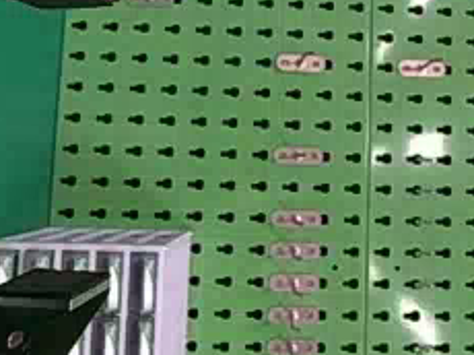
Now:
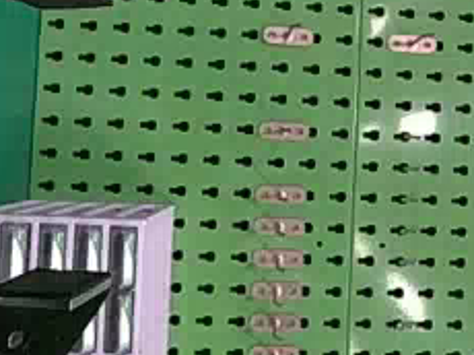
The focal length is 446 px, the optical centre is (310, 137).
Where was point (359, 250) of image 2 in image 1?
[375, 273]
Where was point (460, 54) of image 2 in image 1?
[469, 77]
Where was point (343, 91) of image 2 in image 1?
[355, 116]
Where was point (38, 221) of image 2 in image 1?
[60, 248]
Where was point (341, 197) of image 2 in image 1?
[355, 220]
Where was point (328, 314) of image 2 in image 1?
[345, 339]
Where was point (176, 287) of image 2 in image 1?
[193, 313]
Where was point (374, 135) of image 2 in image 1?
[386, 158]
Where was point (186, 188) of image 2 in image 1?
[203, 214]
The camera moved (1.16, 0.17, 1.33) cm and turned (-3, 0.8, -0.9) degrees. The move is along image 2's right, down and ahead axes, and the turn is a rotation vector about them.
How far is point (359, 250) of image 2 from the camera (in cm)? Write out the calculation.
Match in image 1: (375, 273)
Lens distortion: small
Corrected for the turn = (375, 273) rotated by (3, -0.8, 0.9) degrees = (366, 249)
Parallax in x = 366 - 359 = 7 px, too small to triangulate
Estimated depth ≈ 71.0 cm
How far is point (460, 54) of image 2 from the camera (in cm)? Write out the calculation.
Match in image 1: (469, 77)
Lens distortion: small
Corrected for the turn = (469, 77) rotated by (3, -0.8, 0.9) degrees = (464, 56)
Parallax in x = 464 - 460 = 4 px, too small to triangulate
Estimated depth ≈ 72.6 cm
